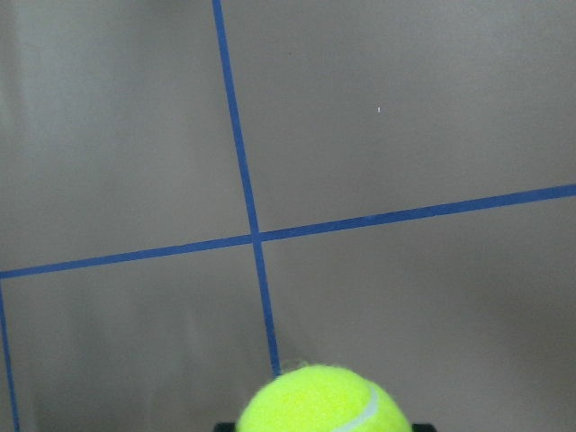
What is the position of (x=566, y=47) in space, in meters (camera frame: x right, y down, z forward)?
(0.239, -0.144, 0.355)

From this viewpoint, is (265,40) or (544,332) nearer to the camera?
(544,332)

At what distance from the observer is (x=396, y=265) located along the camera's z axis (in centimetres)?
40.2

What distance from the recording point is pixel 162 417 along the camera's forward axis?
19.38 inches

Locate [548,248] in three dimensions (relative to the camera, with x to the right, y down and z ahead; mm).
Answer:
(227, 30, 360)

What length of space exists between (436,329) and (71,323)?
444mm

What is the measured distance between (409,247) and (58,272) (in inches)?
17.48

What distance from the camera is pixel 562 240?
35.7cm

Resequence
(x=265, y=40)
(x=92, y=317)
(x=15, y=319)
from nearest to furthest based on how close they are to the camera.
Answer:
1. (x=265, y=40)
2. (x=92, y=317)
3. (x=15, y=319)

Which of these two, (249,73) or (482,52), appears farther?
(249,73)

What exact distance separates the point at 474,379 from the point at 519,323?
0.216 ft

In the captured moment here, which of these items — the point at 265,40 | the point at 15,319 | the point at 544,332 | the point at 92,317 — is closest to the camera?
the point at 544,332

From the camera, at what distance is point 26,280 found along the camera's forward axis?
0.56 meters

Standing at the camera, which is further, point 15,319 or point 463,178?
point 15,319

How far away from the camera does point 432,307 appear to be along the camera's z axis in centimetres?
39.2

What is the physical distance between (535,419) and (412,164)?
0.25m

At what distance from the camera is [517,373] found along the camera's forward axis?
0.37 m

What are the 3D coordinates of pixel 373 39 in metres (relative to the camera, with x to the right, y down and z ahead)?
(0.084, -0.172, 0.407)

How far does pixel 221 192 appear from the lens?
46.3cm

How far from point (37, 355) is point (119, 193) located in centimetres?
25.6

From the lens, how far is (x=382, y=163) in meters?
0.41

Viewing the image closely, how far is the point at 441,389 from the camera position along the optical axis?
0.39m

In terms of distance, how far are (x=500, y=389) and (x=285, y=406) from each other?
32.2 cm
